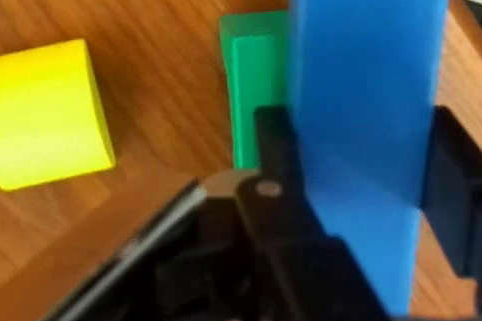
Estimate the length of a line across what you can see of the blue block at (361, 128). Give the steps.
Real span ~ 3.0 cm
Edge pixels: (293, 125), (430, 132)
Span in the image = sqrt((430 - 293)**2 + (132 - 125)**2) = 137 px
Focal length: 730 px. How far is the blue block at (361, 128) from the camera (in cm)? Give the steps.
Depth = focal length * real span / span in the image = 730 * 3.0 / 137 = 16.0 cm
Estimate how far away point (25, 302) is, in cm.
9.6
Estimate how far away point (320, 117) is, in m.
0.157
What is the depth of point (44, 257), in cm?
10.5
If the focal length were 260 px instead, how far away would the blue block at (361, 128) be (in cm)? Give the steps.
Depth = focal length * real span / span in the image = 260 * 3.0 / 137 = 5.7 cm
